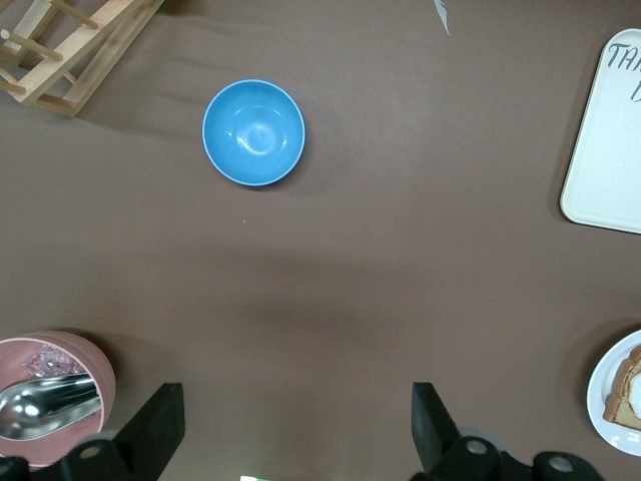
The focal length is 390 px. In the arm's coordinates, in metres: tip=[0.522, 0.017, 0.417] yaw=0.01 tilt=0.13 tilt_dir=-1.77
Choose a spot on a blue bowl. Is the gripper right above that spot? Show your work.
Blue bowl: pixel (252, 124)
Spot straight below the gripper: (324, 226)
Gap right in the image ≈ -0.097 m
Gap up in the image ≈ 0.145 m
Image right, in the arm's axes = (cos(yaw), sin(yaw)) = (cos(0.01), sin(0.01)) = (1.000, 0.010)
Image up, in the arm's axes = (-sin(yaw), cos(yaw)) = (-0.010, 1.000)
Move = gap right × image right + gap up × image up = -0.097 × (1.000, 0.010) + 0.145 × (-0.010, 1.000) = (-0.098, 0.144) m
Goal = tip + move = (0.522, 0.017) + (-0.098, 0.144) = (0.424, 0.161) m
Length of the move = √((-0.098)² + 0.144²) = 0.174 m
Lined up (within 0.02 m)? 0.174 ≥ 0.02, so no
